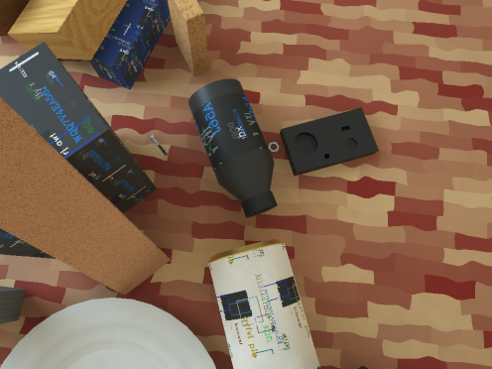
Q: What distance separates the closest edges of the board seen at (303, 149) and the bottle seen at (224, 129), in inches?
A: 0.9 inches
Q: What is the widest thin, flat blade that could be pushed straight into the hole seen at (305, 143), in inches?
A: 0.9 inches
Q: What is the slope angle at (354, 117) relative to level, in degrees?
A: 0 deg
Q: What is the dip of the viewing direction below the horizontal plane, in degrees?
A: 78 deg
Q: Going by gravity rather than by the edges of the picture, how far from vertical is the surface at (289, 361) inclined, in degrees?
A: 76 deg
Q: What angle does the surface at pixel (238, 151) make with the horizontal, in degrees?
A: 6 deg
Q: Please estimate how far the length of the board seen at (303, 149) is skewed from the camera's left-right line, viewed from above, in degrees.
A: 16 deg
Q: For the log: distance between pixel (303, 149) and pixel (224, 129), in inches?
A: 3.5 inches
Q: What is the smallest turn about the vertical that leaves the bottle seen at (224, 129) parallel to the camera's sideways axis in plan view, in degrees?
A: 69 deg
